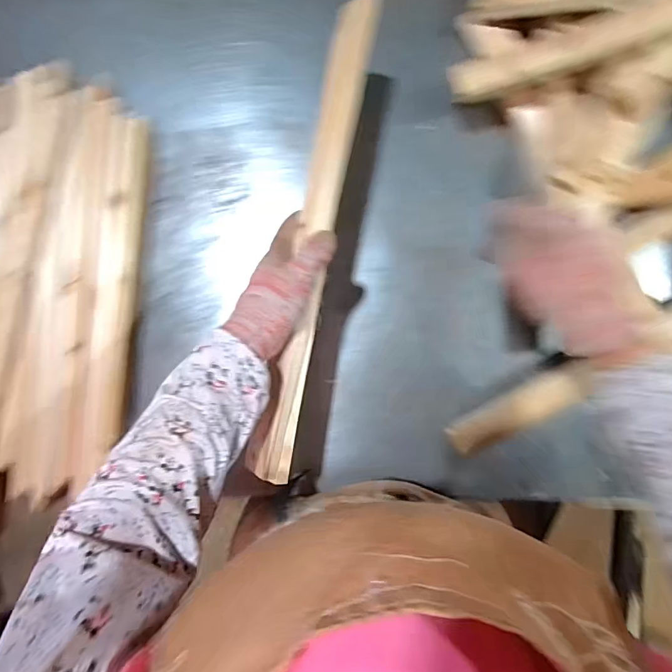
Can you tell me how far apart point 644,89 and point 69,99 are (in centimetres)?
65.3

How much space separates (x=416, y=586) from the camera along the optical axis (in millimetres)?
174

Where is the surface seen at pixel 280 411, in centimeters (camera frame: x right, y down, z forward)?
(-5.4, 7.4, 42.9)

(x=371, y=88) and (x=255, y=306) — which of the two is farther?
(x=371, y=88)

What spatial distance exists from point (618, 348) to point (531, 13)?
42.2 cm

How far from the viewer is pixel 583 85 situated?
0.51 meters

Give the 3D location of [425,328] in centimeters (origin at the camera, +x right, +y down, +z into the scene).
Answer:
(12.0, -1.0, 58.3)

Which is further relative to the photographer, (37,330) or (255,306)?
(37,330)

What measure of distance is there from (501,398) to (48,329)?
568mm

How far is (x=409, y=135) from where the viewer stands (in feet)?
1.86

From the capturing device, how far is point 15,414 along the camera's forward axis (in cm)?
53.0

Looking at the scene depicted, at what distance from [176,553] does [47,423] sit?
0.31 metres

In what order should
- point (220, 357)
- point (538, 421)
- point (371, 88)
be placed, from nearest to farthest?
point (220, 357) < point (538, 421) < point (371, 88)

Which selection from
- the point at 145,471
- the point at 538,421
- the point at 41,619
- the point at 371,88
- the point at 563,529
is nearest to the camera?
the point at 41,619

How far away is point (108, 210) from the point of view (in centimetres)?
53.2

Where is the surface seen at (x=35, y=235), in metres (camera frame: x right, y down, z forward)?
(-0.365, -0.122, 0.529)

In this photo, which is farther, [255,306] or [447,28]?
[447,28]

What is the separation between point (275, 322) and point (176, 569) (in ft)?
0.68

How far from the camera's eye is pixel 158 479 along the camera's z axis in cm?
33.0

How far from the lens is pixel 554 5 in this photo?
19.85 inches

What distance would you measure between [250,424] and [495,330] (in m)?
0.34

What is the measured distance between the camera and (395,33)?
53.5 cm

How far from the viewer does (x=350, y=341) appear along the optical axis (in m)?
0.57
